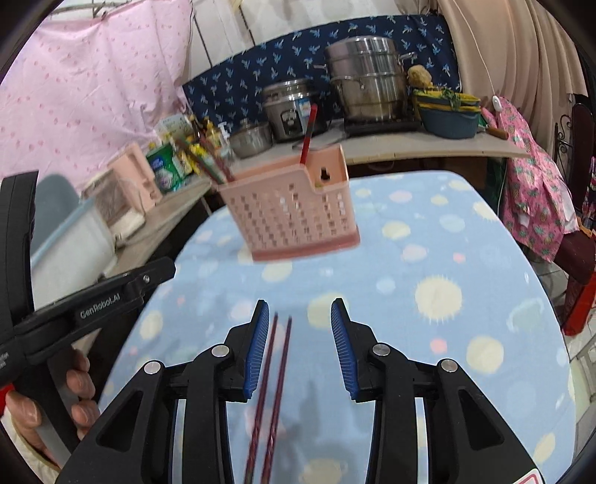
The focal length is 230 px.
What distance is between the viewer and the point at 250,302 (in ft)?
1.066

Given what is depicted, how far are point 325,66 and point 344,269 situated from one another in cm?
80.6

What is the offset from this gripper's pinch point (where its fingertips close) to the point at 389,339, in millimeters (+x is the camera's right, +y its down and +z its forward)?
(96, 60, 94)

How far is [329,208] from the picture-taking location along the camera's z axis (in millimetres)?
318

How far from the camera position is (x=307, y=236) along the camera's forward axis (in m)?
0.348

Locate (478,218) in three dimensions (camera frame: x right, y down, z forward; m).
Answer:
(0.310, -0.055, 0.309)

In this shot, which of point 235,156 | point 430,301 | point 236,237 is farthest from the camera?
point 235,156

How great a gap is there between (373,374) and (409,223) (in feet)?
1.121

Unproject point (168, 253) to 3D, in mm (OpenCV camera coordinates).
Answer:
(-416, 11, 648)

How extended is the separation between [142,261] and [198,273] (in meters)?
0.154

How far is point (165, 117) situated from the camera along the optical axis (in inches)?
36.93

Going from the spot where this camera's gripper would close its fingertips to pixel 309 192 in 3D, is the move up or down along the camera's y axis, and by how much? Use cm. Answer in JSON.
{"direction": "up", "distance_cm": 11.3}

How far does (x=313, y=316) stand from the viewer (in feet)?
0.910

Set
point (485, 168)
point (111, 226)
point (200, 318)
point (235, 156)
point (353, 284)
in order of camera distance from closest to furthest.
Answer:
point (353, 284) < point (200, 318) < point (111, 226) < point (485, 168) < point (235, 156)

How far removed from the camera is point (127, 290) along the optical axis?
0.100 meters

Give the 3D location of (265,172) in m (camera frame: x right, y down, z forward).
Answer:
(-0.054, -0.124, 0.352)

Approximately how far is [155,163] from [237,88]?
0.610m

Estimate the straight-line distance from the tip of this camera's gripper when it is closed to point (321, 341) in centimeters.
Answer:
13.8

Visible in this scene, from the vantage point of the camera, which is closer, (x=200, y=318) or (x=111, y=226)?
(x=200, y=318)

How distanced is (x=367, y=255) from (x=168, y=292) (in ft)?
1.232

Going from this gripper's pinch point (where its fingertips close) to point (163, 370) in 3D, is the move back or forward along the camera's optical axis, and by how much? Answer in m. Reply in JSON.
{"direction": "back", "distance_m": 0.067}

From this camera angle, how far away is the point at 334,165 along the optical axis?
331 millimetres

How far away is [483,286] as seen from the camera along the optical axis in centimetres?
22.0

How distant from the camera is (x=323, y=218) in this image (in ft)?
1.072

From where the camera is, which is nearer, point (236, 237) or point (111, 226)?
point (236, 237)

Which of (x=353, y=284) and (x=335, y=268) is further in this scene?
(x=335, y=268)

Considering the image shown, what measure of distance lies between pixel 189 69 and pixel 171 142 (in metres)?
0.606
